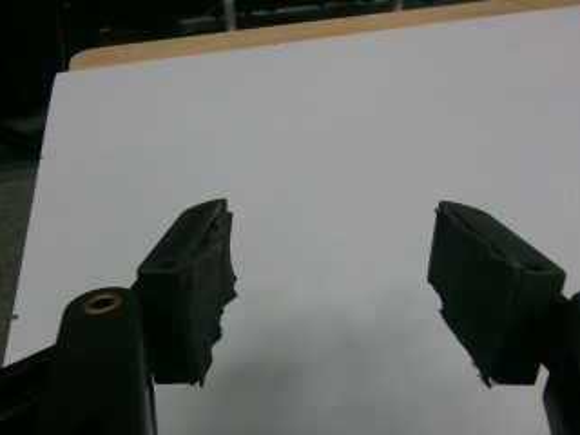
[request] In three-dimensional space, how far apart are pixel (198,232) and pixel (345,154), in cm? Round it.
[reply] The distance is about 19 cm.
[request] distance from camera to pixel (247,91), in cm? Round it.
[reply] It's about 33 cm away.
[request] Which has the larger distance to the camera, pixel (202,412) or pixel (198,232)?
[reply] Pixel (202,412) is the more distant one.
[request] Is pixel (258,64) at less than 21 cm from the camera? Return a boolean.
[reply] False
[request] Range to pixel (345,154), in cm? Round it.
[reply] Close to 27 cm.
